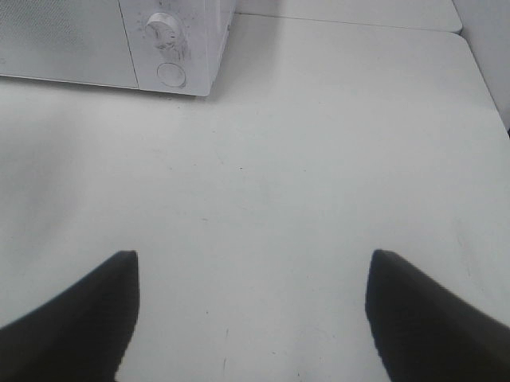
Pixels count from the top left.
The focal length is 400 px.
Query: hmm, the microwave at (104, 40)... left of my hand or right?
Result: left
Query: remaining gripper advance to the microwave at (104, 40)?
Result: 0.399 m
